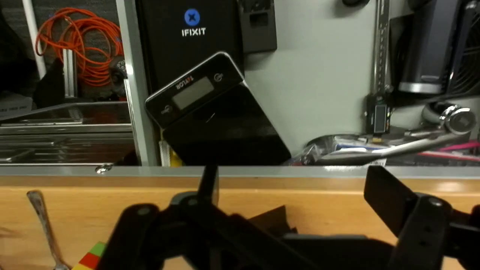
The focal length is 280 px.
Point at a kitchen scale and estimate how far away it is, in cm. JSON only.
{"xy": [207, 113], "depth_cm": 40.0}
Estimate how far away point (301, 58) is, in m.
0.406
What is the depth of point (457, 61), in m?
0.353
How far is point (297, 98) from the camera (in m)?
0.423
